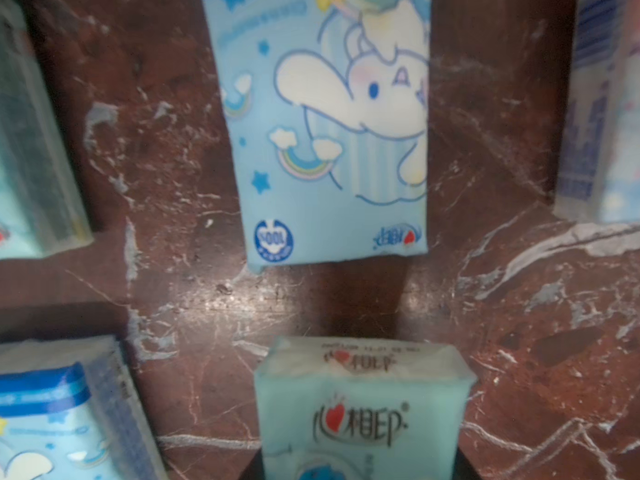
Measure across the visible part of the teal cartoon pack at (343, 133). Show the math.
True span ~ 4.8 cm
Opposite edges: (229, 133), (426, 133)
Apparent span = 426 - 229 = 197 px
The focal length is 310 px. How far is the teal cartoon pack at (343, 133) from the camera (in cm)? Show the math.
Depth = focal length * true span / apparent span = 310 * 4.8 / 197 = 7.6 cm
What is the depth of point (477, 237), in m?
0.114
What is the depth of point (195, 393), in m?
0.133
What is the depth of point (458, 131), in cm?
10.2
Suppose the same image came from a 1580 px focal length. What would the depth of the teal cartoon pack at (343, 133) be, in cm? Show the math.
Depth = focal length * true span / apparent span = 1580 * 4.8 / 197 = 38.5 cm
